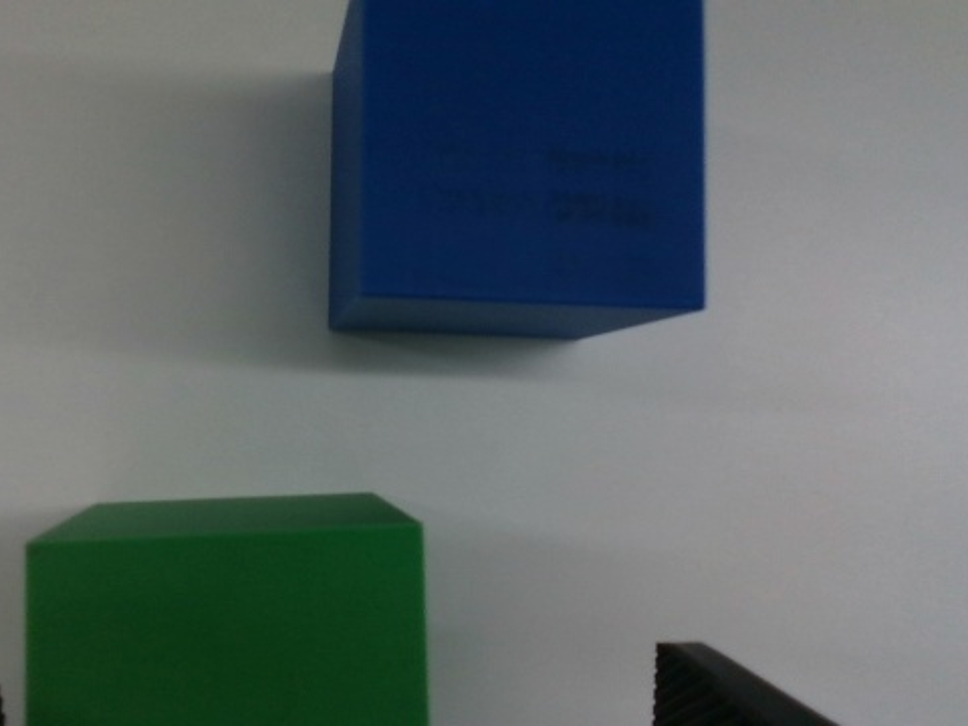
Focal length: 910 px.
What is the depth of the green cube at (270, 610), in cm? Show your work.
Real size ≈ 4.9 cm
Opposite edges: (27, 610), (424, 610)
Size in the image = 424 − 27 = 397 px
Depth = focal length × real size / size in the image = 910 × 4.9 / 397 = 11.2 cm
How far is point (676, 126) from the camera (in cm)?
11.8
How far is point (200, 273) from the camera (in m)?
0.163
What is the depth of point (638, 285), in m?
0.117
